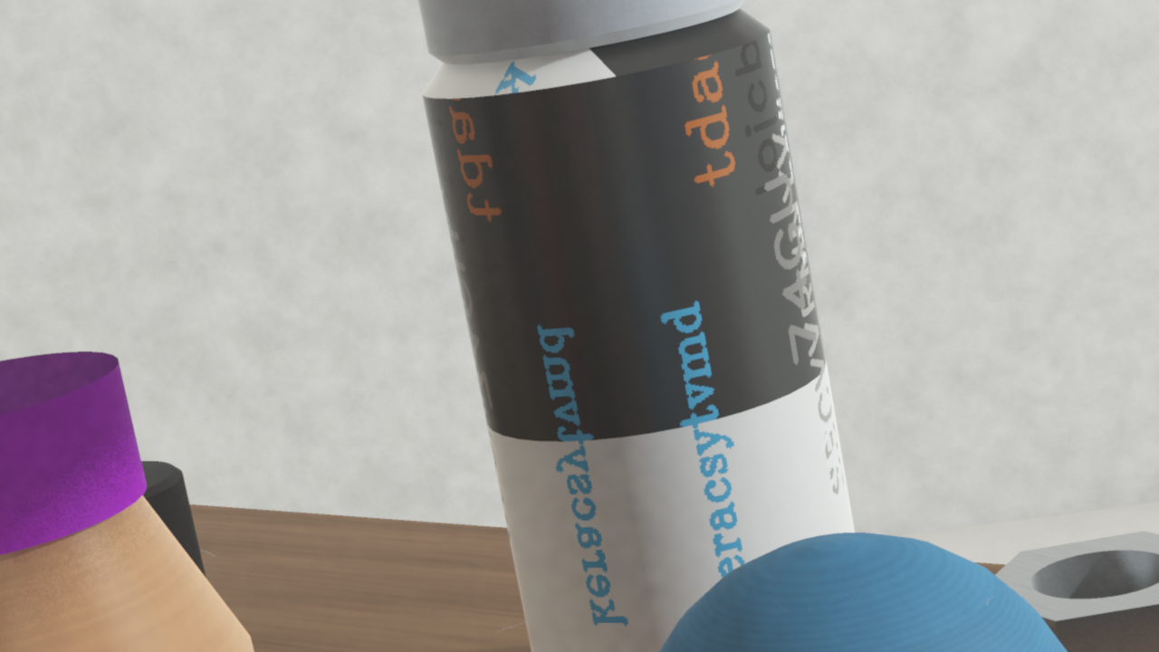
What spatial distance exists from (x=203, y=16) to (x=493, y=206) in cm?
310.9

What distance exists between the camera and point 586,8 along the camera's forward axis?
1.356 ft

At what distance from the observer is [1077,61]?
10.860ft

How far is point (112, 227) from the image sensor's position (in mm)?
3555

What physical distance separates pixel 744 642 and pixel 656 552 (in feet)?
0.463

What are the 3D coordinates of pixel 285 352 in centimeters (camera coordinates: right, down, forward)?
(-41.8, 3.8, 356.0)

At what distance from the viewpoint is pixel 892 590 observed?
11.38 inches

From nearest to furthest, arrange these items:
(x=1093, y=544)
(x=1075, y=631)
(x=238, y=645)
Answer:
1. (x=238, y=645)
2. (x=1075, y=631)
3. (x=1093, y=544)

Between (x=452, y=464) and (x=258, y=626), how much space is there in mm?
3010

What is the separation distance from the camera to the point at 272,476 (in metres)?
3.606

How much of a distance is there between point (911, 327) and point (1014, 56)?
39.3 centimetres

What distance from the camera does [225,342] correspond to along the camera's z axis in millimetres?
3570

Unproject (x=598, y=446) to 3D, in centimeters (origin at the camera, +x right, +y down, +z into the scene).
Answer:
(0.3, 2.1, 42.8)

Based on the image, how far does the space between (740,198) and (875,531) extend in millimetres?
3111

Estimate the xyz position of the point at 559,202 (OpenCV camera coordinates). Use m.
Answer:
(-0.003, -0.021, 0.419)

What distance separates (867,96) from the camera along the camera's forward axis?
3360 millimetres

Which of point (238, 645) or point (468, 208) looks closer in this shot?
point (238, 645)

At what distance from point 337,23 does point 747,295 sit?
10.050 feet

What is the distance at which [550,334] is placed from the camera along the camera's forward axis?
0.426m

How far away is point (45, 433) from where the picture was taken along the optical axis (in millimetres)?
236

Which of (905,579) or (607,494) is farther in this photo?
(607,494)

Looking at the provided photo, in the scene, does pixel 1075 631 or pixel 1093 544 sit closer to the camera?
pixel 1075 631

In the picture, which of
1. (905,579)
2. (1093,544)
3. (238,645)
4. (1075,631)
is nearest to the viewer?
(238,645)
